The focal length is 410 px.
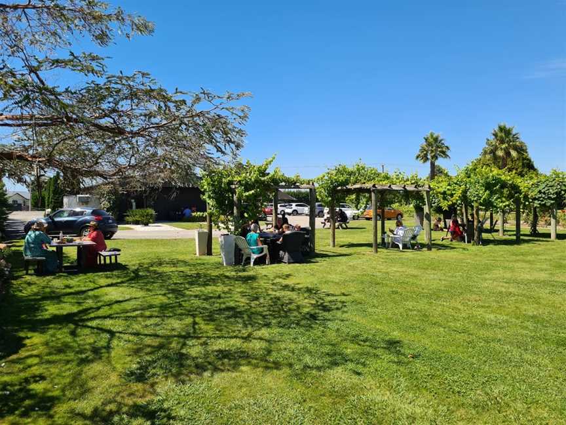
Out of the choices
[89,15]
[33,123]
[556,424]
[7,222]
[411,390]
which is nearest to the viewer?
[556,424]

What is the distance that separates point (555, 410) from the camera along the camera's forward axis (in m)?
3.41

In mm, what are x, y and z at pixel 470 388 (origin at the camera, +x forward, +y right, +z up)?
(3814, 1730, -1621)

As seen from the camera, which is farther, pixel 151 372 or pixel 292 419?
pixel 151 372

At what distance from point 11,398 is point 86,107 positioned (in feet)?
12.6

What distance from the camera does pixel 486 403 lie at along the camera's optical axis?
354cm

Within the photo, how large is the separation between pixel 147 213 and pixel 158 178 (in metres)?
22.3

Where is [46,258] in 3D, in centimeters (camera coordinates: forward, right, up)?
(952, -543, -105)

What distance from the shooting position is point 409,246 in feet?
51.4

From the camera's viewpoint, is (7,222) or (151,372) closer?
(151,372)

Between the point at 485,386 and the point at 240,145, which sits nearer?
the point at 485,386

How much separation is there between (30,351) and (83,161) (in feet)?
12.7

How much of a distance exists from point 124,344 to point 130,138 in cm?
343

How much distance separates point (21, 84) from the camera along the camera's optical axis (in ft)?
14.9

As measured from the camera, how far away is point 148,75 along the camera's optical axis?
5832 mm

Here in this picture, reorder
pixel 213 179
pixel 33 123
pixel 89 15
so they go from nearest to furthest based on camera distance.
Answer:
pixel 33 123
pixel 89 15
pixel 213 179

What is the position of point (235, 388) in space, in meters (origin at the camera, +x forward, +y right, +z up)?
(3.84, -0.44, -1.63)

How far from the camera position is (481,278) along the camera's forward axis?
9.37 m

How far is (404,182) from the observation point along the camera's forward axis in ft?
57.4

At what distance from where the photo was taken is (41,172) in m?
7.34

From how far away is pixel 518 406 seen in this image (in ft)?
11.4

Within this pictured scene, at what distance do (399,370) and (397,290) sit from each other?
4012mm

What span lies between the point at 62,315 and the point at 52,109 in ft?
9.99
